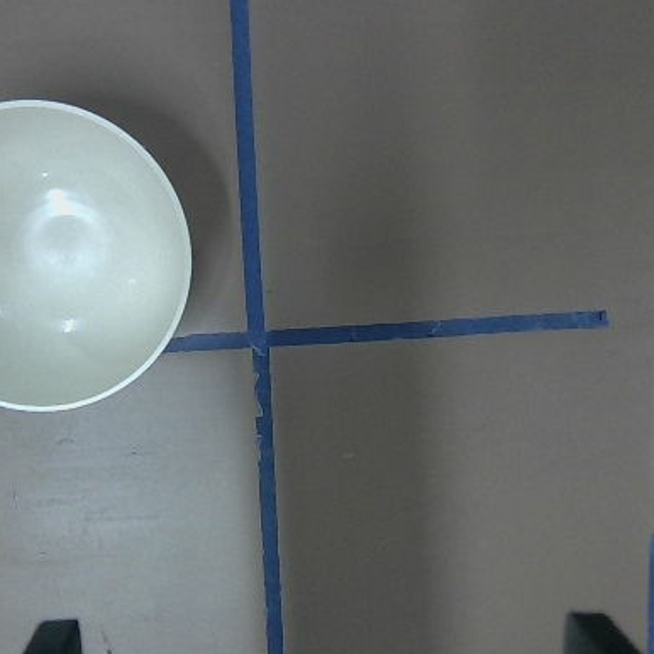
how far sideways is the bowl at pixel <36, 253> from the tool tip 141 millimetres to the left
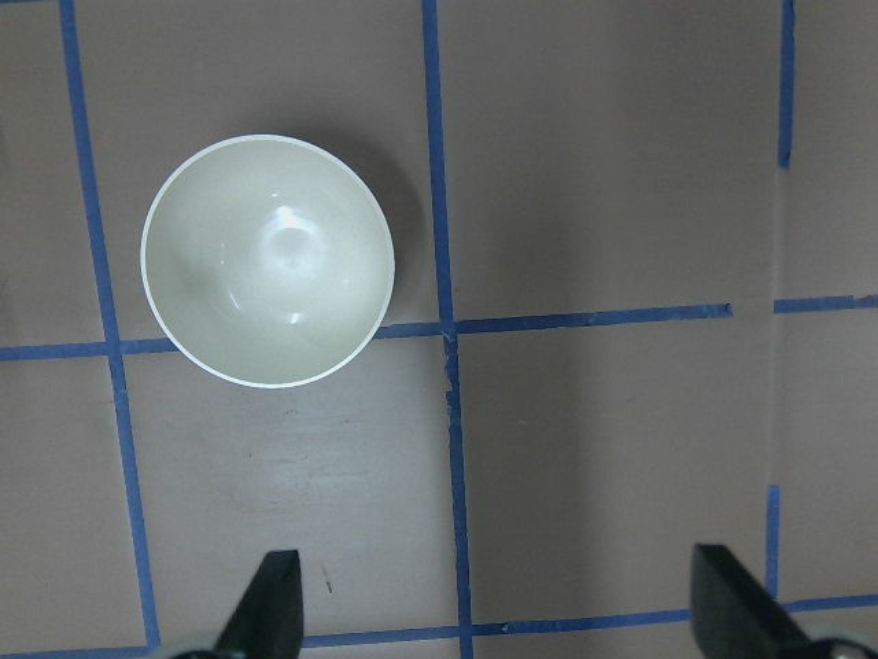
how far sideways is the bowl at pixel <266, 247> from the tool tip 138 millimetres to the left
